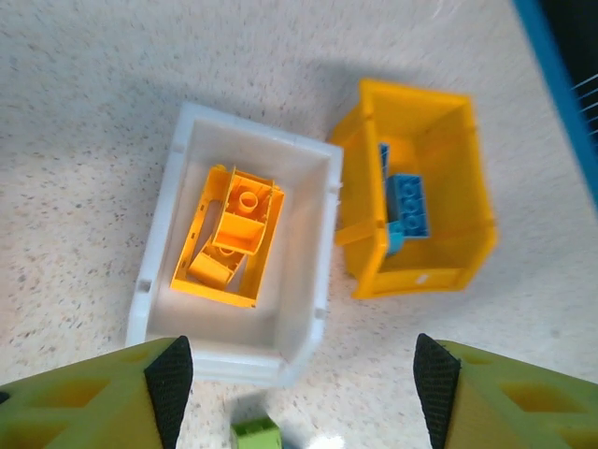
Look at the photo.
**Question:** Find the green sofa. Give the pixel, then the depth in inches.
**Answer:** I don't see the green sofa anywhere in the frame.

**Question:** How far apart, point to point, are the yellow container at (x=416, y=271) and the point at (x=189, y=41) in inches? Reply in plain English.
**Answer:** Around 11.6 in.

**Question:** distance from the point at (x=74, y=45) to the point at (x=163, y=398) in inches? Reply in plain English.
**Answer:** Straight line: 13.1 in.

